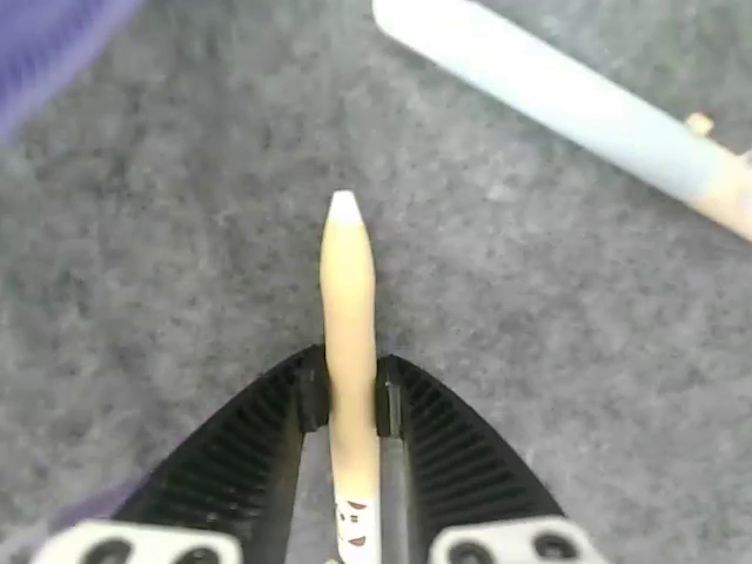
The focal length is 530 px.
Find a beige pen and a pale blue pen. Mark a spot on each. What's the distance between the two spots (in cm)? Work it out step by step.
Beige pen: at (348, 281), depth ≈ 10.6 cm
Pale blue pen: at (565, 94), depth ≈ 10.2 cm
Difference in the image plane ≈ 5.5 cm
Depth difference = 10.6 − 10.2 = 0.4 cm
Straight-line distance = √(difference in the image plane² + depth difference²) = √(5.5² + 0.4²) = 5.5 cm
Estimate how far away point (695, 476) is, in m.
0.137
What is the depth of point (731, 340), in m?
0.125
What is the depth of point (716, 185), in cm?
10.7
